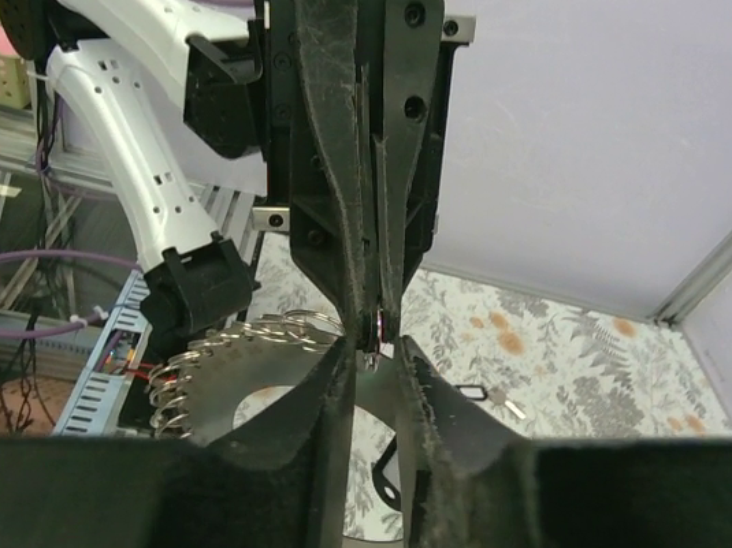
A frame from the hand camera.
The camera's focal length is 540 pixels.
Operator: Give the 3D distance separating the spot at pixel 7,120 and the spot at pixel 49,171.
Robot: 121 millimetres
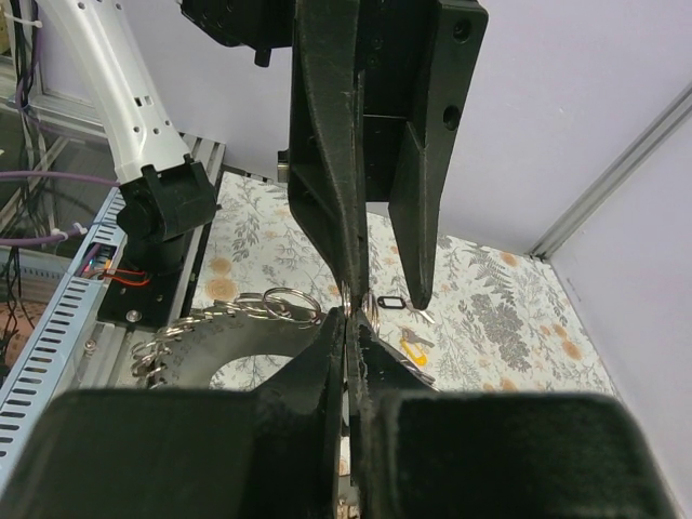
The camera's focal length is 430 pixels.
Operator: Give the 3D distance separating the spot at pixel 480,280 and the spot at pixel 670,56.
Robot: 471 millimetres
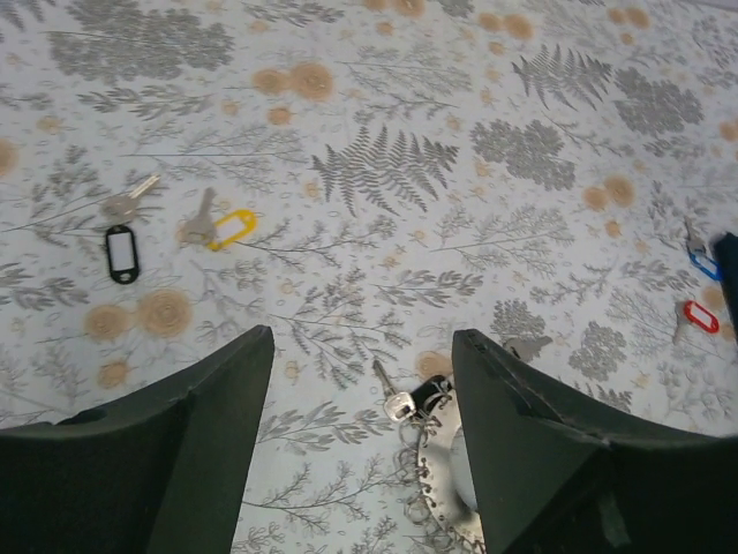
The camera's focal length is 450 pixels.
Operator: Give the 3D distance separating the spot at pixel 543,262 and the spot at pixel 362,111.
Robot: 237 millimetres
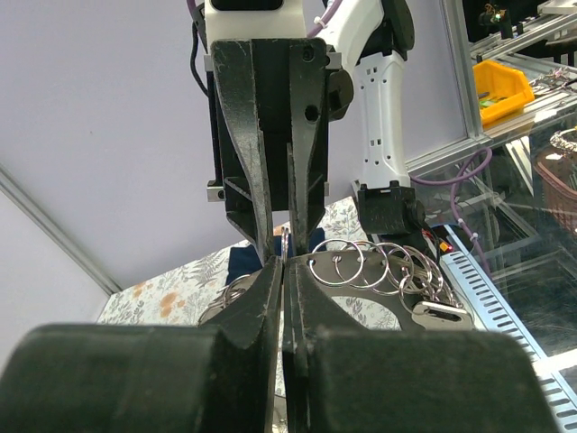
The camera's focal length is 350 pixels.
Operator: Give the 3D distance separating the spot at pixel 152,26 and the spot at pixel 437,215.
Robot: 650 millimetres
